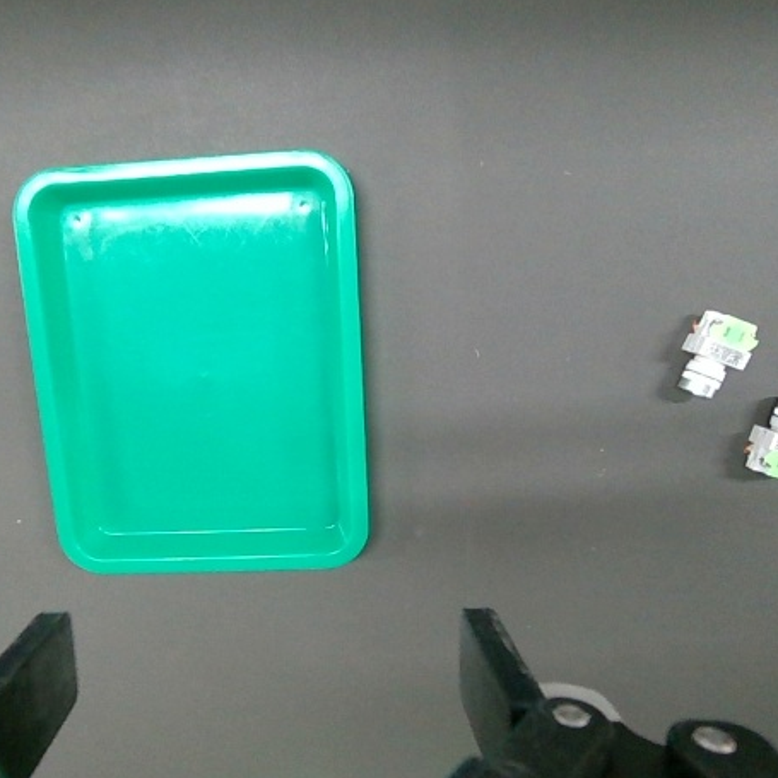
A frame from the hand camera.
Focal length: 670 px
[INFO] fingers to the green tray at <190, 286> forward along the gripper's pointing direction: 38.9 centimeters
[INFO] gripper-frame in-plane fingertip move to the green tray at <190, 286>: left by 8.9 centimeters, then up by 12.5 centimeters
